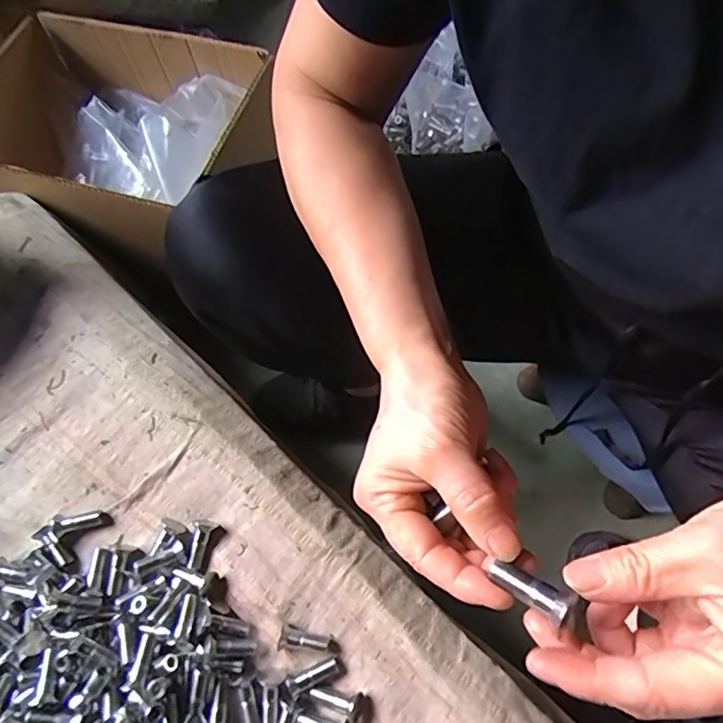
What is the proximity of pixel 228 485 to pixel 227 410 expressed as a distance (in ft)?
0.237

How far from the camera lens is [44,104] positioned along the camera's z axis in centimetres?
75.8

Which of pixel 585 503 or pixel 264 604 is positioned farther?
pixel 585 503

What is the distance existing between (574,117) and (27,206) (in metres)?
0.571

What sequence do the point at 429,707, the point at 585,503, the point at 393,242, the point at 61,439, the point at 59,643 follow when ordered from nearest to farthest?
the point at 393,242
the point at 429,707
the point at 59,643
the point at 61,439
the point at 585,503

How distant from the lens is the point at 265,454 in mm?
455

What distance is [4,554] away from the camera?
0.434m

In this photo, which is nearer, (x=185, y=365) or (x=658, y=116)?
(x=658, y=116)

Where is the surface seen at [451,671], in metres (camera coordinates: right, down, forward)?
(0.061, 0.209, 0.366)

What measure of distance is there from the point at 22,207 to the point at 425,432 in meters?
0.549

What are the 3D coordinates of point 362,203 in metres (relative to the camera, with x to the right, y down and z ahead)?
(0.001, -0.090, 0.310)

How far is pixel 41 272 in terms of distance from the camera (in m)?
0.524

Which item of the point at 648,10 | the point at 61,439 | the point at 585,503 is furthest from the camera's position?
the point at 585,503

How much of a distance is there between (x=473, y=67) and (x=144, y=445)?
0.367m

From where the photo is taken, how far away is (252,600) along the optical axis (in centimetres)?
39.3

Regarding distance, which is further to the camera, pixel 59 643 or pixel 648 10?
pixel 59 643

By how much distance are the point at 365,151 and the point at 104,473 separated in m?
0.327

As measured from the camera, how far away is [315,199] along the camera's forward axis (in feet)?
1.059

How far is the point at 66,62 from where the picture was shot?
29.79 inches

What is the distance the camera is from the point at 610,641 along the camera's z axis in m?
0.227

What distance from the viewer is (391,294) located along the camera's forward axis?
11.42 inches

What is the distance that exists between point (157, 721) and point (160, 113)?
0.683 metres

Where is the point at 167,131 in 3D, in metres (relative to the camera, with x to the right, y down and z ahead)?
(-0.254, -0.301, 0.710)
